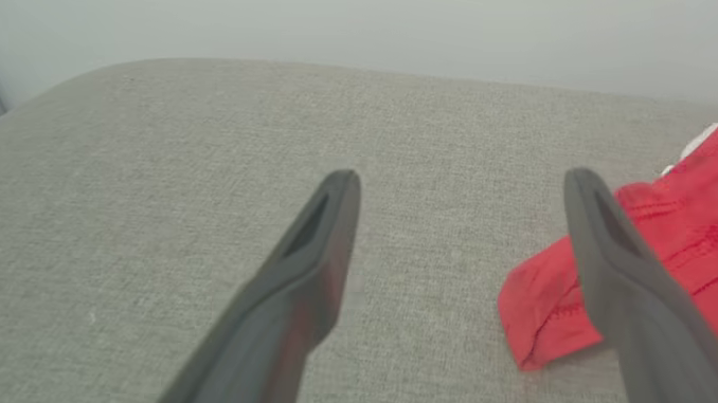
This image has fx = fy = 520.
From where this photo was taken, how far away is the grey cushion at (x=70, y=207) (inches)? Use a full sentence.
The depth of the grey cushion at (x=70, y=207) is 11.8 inches.
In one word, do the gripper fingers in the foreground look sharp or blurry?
Blurry
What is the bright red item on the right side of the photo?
A piece of stitched fabric
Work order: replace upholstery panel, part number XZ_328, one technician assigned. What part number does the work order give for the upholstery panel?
The part number given is XZ_328.
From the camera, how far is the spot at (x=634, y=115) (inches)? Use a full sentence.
From the lens, the spot at (x=634, y=115) is about 13.2 inches away.
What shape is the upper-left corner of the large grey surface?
The corner is rounded, with a smooth curve.
